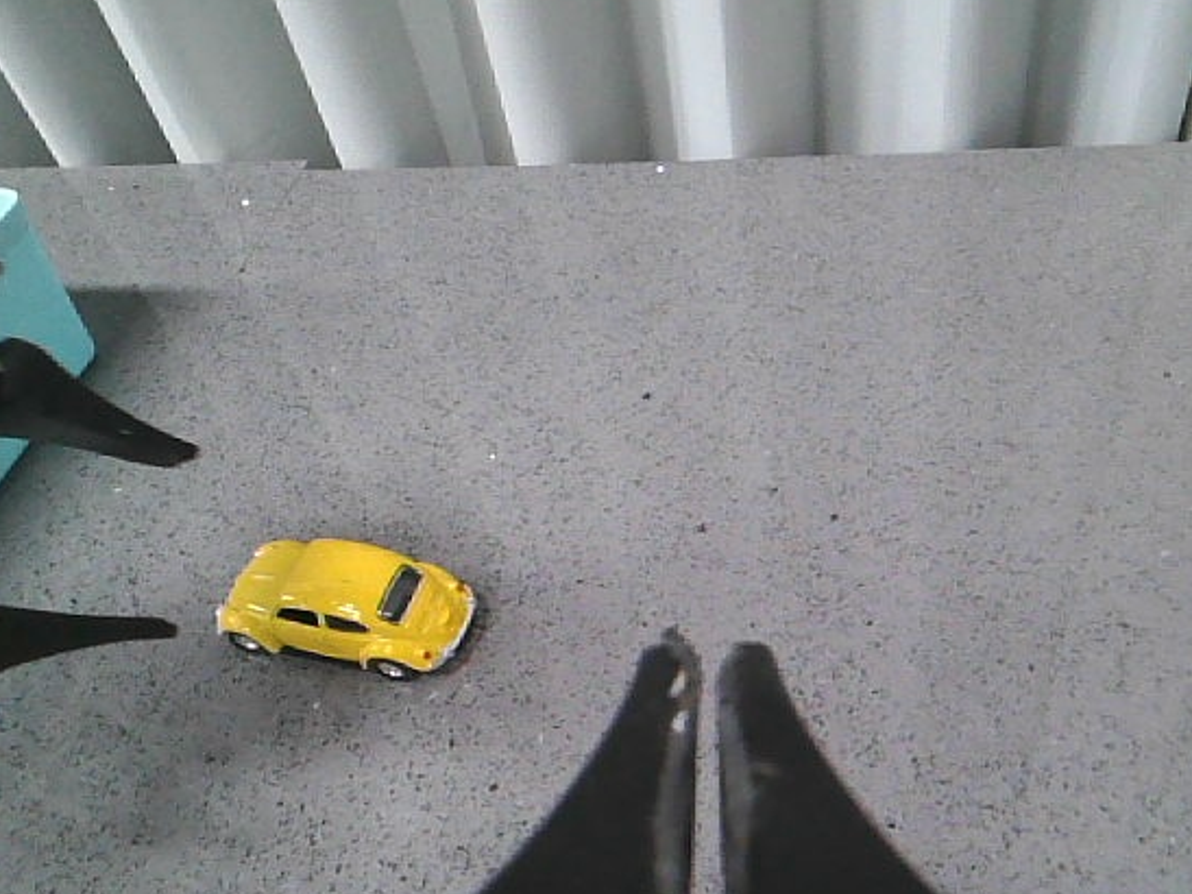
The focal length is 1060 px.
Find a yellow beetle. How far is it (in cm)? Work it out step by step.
Position in the image: (349, 600)
Edges: (235, 583), (466, 628)
Apparent size = sqrt((466 - 235)^2 + (628 - 583)^2) = 235 px
Real size: about 10.3 cm
Distance from the camera = focal length * real size / apparent size = 1060 * 10.3 / 235 = 46.5 cm
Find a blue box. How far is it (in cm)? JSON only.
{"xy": [33, 310], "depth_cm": 54.6}
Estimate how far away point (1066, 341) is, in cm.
53.7
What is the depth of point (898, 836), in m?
0.380
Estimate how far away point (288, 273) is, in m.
0.650
